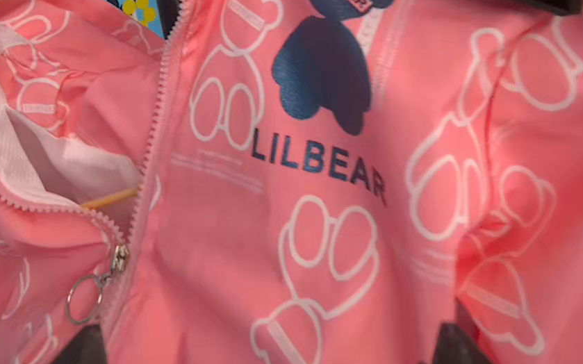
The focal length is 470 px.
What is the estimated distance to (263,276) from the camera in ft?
0.66

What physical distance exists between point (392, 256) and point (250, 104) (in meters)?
0.08

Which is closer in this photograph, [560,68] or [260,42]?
[560,68]

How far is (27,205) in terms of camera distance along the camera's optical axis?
232mm

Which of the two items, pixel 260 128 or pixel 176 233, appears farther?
pixel 176 233

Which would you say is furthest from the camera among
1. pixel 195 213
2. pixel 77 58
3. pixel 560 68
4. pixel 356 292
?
pixel 77 58

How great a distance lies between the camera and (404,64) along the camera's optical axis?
16.3cm

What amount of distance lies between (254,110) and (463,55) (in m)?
0.09

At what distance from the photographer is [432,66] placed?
0.16m

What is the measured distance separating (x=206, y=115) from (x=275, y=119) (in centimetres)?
3.7

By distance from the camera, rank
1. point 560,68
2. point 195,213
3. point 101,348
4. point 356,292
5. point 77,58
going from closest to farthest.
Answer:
1. point 101,348
2. point 560,68
3. point 356,292
4. point 195,213
5. point 77,58

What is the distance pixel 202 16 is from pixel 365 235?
0.11 meters

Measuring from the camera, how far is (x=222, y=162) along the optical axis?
0.21m

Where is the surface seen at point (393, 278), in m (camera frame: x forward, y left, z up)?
(0.185, -0.037, -0.031)

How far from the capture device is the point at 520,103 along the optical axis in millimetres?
164

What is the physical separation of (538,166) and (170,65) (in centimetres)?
15.4

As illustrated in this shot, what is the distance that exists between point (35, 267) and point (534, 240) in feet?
0.80

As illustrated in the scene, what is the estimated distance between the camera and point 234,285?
20.7 centimetres

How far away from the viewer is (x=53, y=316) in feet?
0.84

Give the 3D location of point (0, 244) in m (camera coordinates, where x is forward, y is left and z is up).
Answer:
(0.262, 0.163, -0.032)

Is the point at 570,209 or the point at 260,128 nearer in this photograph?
the point at 570,209

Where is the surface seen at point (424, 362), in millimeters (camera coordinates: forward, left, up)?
(176, -44, -55)

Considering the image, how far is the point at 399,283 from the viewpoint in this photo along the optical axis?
184 millimetres
